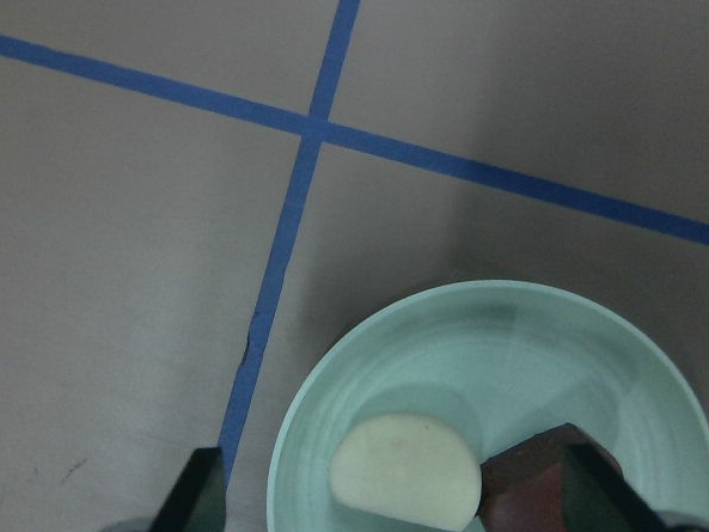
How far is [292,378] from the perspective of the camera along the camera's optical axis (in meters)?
0.266

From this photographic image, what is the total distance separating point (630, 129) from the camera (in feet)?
0.866

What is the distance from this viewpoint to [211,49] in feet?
0.859

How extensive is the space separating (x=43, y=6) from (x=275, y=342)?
0.196 meters

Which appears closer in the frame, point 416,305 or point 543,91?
point 416,305

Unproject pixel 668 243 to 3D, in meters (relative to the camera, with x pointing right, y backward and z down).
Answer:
(0.150, -0.266, -0.011)

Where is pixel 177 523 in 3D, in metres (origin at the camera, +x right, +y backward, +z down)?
(-0.036, -0.111, 0.052)

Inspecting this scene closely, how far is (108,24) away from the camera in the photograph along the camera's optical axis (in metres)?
0.261

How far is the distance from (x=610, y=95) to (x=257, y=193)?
0.175 metres

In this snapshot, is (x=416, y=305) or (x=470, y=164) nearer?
(x=416, y=305)

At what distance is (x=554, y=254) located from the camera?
0.265 metres

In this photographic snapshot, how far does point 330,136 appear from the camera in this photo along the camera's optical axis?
263 mm

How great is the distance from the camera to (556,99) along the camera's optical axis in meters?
0.263

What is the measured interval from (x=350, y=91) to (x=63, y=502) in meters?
0.242

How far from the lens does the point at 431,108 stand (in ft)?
0.863

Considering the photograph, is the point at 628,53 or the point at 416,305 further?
the point at 628,53

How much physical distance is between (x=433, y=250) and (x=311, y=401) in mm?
90

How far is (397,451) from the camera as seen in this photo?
0.226 meters

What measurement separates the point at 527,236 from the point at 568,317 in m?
0.043

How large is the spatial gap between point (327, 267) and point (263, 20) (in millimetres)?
121

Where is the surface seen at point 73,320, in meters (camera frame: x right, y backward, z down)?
(-0.135, -0.265, 0.027)
